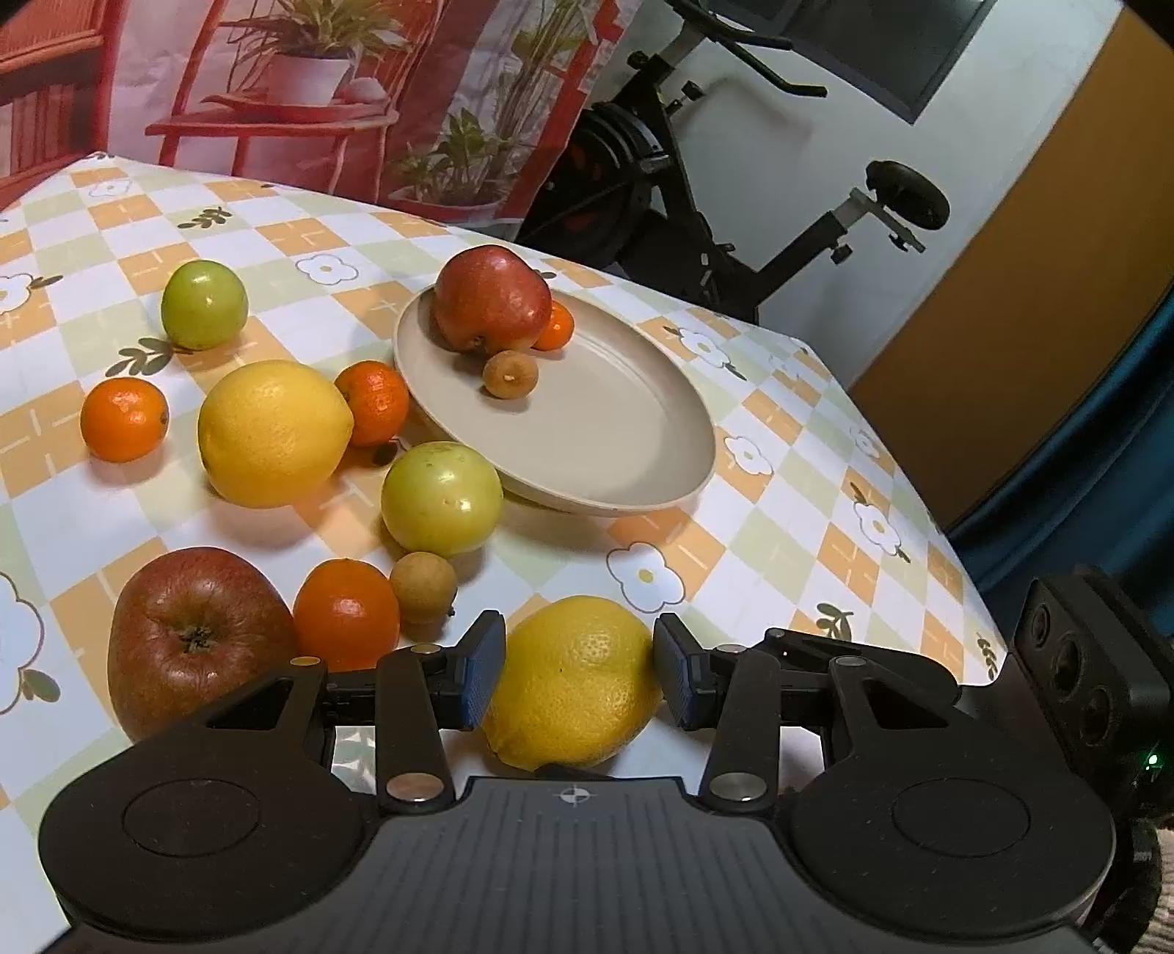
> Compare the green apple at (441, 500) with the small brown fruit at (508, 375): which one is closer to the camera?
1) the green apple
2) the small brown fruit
1
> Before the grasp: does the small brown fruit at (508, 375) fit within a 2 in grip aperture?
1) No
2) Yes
2
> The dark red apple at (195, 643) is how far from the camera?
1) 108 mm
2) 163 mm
1
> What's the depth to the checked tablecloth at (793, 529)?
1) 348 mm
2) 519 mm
1
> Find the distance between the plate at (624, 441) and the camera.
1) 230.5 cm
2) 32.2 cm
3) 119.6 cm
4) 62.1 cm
2
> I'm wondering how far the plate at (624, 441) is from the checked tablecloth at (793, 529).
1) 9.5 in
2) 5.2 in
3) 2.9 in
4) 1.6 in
2
